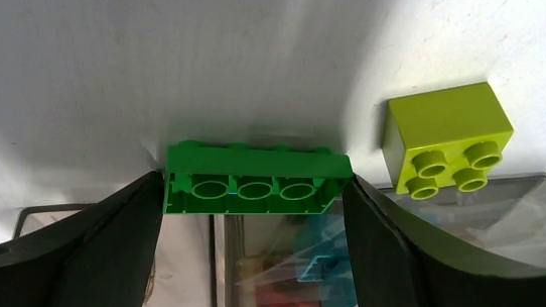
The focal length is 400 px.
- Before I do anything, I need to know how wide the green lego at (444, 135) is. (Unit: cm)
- 4 centimetres
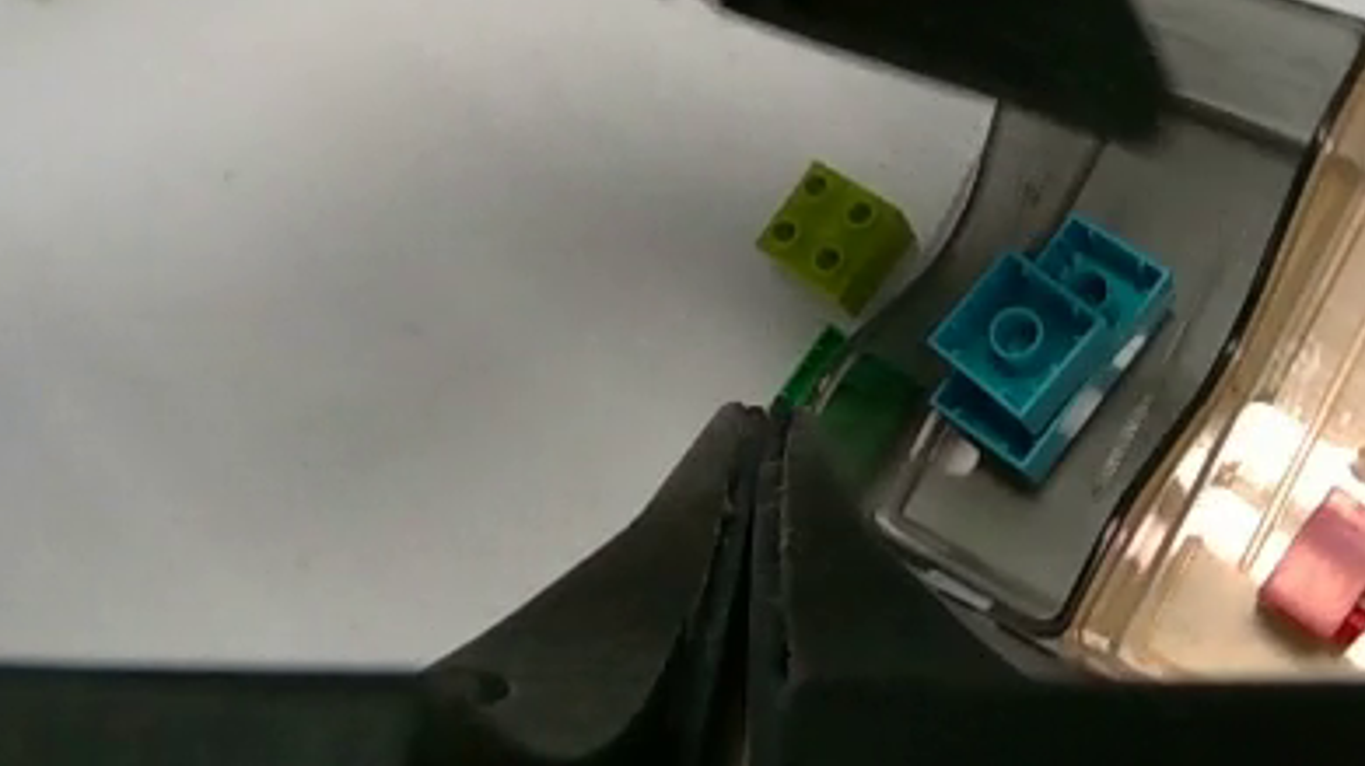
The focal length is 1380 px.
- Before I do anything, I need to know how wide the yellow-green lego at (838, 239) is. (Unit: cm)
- 4 centimetres
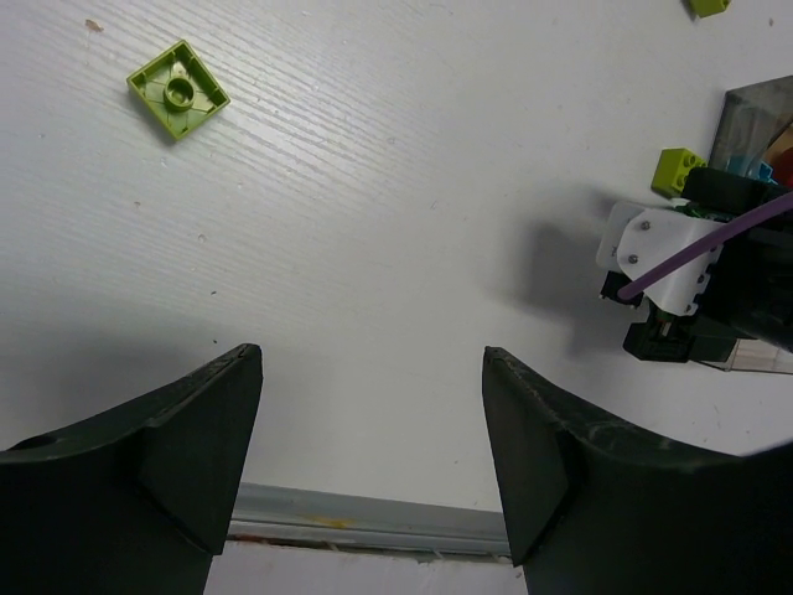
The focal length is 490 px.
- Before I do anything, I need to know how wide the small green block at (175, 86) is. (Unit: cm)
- 3 centimetres
